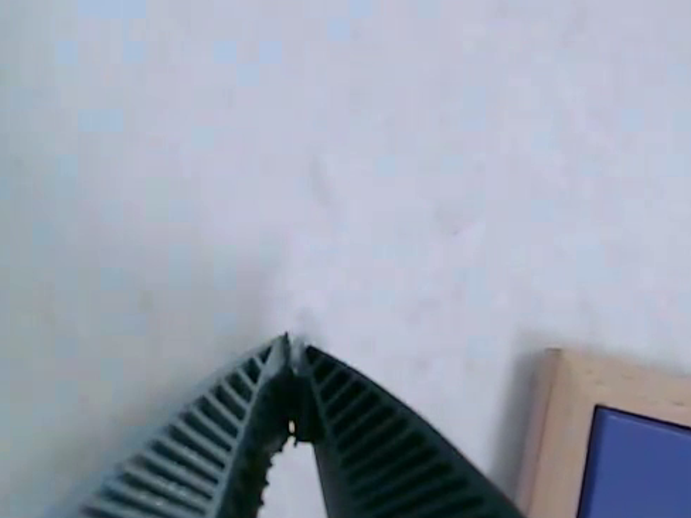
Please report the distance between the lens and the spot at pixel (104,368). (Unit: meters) 0.126m
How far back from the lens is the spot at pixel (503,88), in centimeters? 14.3cm
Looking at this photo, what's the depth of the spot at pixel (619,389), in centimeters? 12.9cm
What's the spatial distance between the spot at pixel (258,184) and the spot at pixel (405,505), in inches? 2.8in
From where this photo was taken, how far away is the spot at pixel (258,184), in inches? 5.3in
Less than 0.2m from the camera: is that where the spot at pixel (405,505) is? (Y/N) Y
